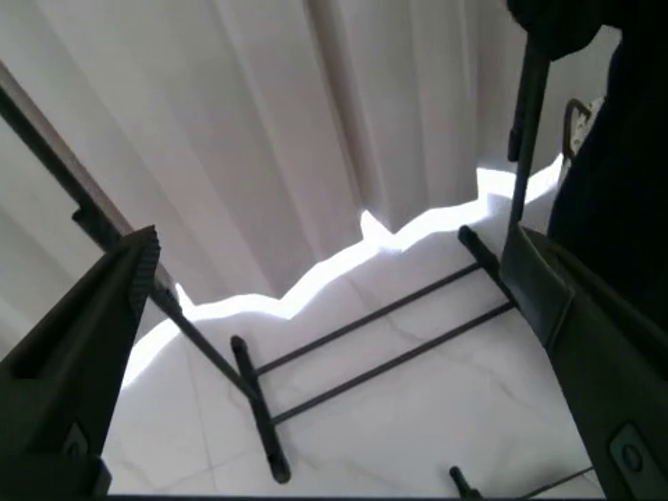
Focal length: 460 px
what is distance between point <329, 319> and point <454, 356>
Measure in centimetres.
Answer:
Roughly 33.4 centimetres
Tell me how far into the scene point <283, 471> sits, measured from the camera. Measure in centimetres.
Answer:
Roughly 99.9 centimetres
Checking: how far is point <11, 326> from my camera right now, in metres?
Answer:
Roughly 1.038 metres
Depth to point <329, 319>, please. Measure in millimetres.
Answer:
Roughly 1236 millimetres
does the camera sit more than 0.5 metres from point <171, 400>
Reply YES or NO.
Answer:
YES
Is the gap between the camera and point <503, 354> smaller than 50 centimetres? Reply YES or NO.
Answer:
NO
